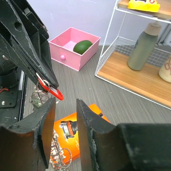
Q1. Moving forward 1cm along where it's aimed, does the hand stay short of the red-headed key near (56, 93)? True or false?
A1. true

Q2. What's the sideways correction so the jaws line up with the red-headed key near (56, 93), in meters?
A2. 0.012m to the left

